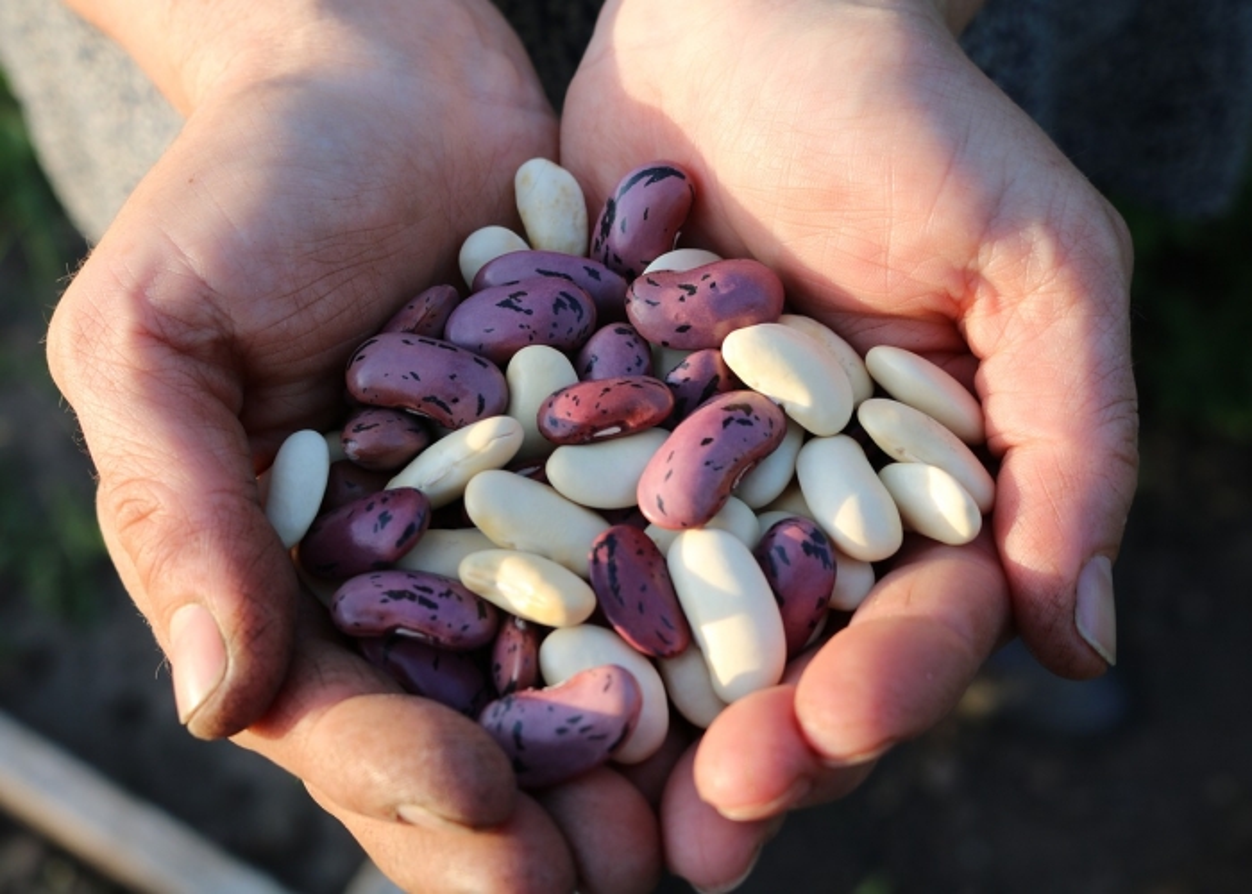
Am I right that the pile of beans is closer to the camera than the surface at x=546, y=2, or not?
yes

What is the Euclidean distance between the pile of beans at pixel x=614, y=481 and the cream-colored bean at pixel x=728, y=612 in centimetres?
2.7 cm

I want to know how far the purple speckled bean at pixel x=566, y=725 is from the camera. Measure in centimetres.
21.9 cm

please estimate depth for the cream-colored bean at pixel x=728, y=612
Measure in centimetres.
23.0 cm

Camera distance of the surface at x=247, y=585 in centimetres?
21.8 cm

